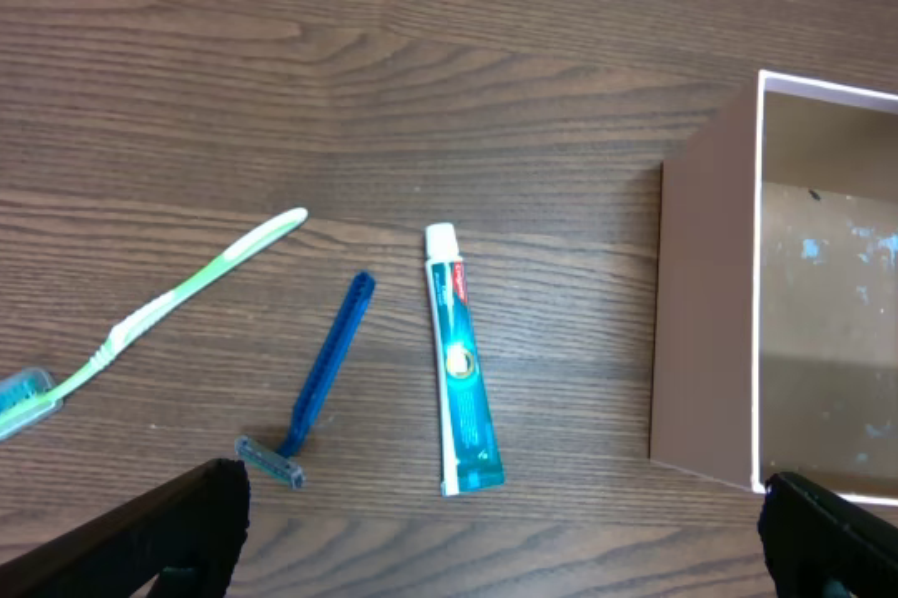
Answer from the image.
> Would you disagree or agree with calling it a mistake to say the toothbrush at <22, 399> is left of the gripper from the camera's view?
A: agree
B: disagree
B: disagree
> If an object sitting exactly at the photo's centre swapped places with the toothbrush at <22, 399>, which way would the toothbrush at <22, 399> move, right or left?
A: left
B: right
B: right
